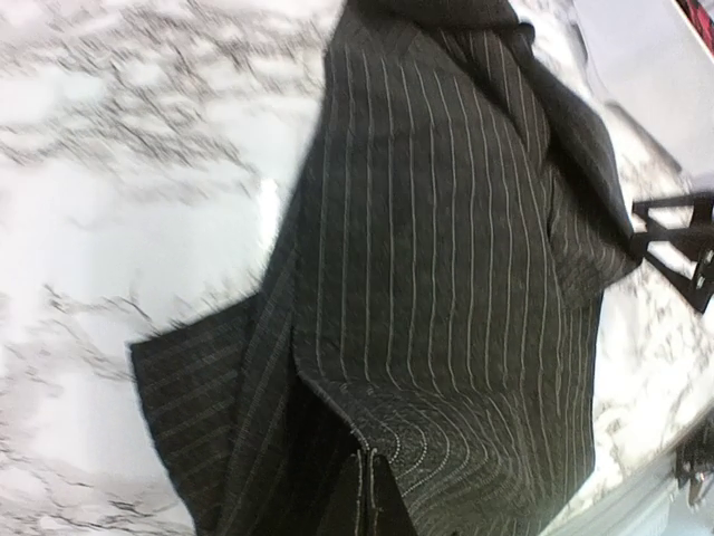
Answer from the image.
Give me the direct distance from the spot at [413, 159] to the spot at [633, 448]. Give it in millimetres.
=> 358 millimetres
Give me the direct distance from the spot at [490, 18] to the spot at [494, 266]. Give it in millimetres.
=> 198 millimetres
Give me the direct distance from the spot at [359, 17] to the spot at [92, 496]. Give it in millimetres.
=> 375 millimetres
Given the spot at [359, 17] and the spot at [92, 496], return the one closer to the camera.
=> the spot at [92, 496]
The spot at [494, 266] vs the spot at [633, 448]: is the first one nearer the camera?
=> yep
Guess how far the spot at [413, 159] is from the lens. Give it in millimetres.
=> 201 millimetres
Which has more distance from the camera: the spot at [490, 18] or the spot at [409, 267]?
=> the spot at [490, 18]
